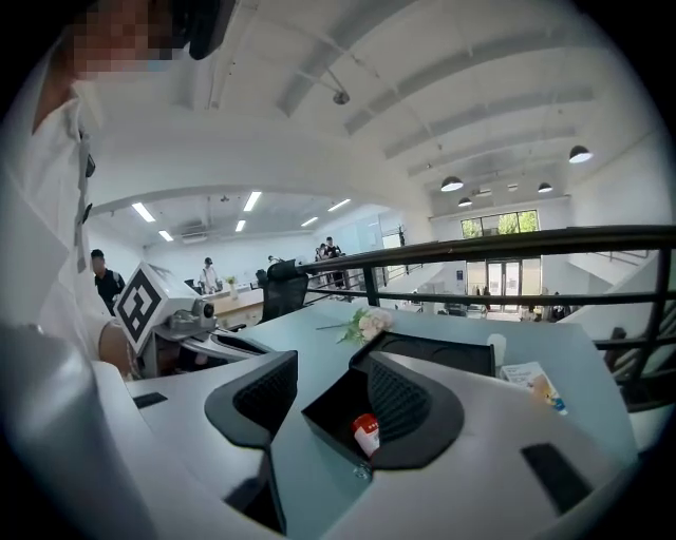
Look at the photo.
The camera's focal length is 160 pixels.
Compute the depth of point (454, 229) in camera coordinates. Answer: 474 cm
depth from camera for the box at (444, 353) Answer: 24 cm
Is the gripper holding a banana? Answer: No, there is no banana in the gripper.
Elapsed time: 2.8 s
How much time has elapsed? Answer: The elapsed time is 2.8 s.
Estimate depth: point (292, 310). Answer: 125 cm
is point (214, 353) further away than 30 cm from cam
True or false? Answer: false
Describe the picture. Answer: A fisheye view shows dark gripper jaws above a pale table with an open black box holding a red and white item, a pink flower and a black railing, in a bright white hall with people in the background.
